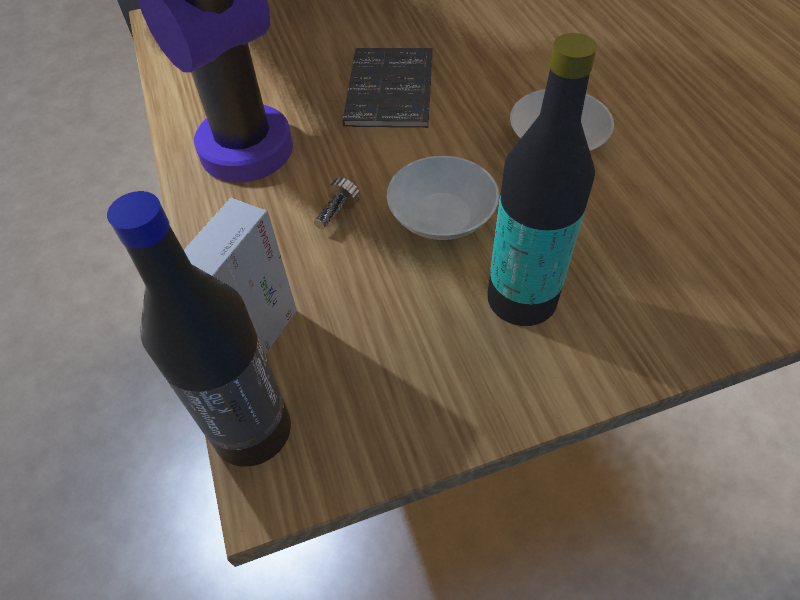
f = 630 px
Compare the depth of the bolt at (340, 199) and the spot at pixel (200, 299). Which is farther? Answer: The bolt at (340, 199).
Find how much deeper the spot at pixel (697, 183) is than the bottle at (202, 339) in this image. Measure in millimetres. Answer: ~351 mm.
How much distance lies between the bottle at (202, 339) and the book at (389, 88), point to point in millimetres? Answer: ~582 mm.
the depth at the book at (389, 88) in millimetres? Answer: ~892 mm.
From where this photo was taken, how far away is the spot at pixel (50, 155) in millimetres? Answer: ~1818 mm.
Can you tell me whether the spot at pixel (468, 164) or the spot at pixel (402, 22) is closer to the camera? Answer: The spot at pixel (468, 164).
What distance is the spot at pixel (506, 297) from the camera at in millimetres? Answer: ~636 mm.
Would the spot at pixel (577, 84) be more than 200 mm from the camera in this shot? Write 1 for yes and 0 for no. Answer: 1
